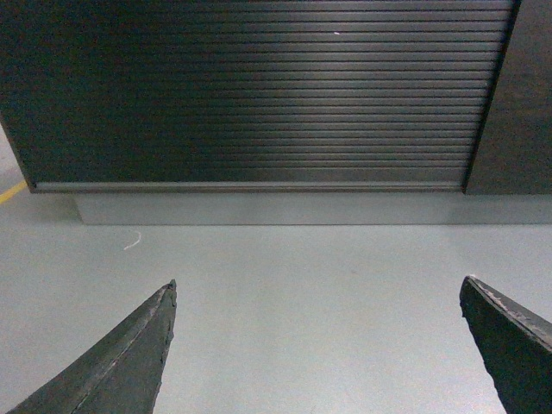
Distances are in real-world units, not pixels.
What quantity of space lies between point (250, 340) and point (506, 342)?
2.549 feet

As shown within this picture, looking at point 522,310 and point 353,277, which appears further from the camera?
point 353,277

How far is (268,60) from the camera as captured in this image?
89.7cm

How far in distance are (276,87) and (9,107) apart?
2.509 ft

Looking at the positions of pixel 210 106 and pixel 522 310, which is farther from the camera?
pixel 210 106

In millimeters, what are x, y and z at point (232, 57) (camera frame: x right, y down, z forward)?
(-132, -405, 894)

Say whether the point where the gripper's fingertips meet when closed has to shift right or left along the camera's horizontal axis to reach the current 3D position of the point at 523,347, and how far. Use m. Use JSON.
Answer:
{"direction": "right", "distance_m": 0.044}

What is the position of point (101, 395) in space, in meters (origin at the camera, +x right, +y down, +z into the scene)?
(-0.035, 0.035, 0.066)

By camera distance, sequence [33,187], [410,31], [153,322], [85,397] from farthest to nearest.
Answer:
[33,187] → [410,31] → [153,322] → [85,397]

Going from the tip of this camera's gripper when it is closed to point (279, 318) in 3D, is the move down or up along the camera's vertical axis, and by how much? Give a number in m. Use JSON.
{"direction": "down", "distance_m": 0.237}

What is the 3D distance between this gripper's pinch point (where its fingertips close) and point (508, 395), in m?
0.051

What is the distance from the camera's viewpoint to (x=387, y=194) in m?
1.139

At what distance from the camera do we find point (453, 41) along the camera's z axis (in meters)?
0.857

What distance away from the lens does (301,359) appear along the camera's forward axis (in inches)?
29.87

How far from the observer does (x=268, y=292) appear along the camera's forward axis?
93.3 centimetres

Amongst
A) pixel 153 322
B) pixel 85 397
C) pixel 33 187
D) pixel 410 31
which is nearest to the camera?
pixel 85 397

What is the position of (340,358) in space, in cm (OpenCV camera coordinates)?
(12.4, 31.8, 75.8)

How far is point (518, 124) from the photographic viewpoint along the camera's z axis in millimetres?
932

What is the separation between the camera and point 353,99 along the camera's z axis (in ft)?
3.087

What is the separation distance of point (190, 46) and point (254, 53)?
0.537 feet

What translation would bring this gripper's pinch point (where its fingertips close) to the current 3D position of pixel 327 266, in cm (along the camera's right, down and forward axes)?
(12.1, 13.5, 92.7)

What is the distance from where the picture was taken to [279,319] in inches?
33.61

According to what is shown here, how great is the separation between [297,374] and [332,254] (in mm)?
428

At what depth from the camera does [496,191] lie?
1035 millimetres

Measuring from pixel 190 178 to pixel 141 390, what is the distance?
1.039 meters

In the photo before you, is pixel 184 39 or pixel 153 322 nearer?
pixel 153 322

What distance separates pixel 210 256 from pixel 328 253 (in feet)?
1.206
